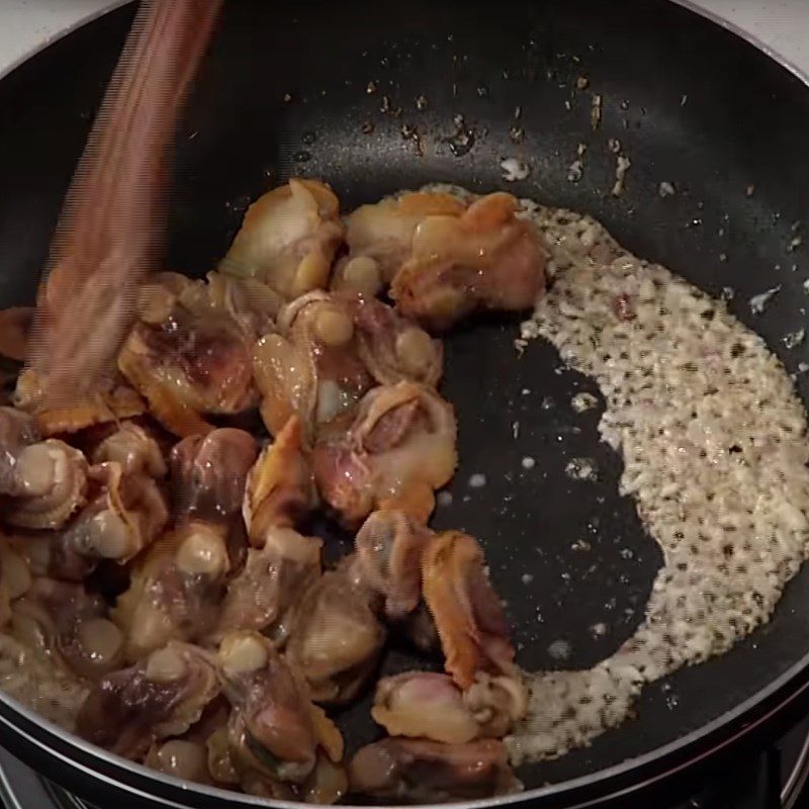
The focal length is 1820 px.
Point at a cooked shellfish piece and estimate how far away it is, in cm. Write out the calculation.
Position in the image: (432, 771)
Endpoints: (349, 771), (511, 771)
Span in pixels = 511 - 349 = 162 px
Actual span ≈ 4.7 cm
Depth = focal length · actual span / span in pixels = 1820 · 4.7 / 162 = 52.8 cm
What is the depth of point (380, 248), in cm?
64.2
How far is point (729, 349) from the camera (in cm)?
63.0
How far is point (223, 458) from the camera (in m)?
0.578
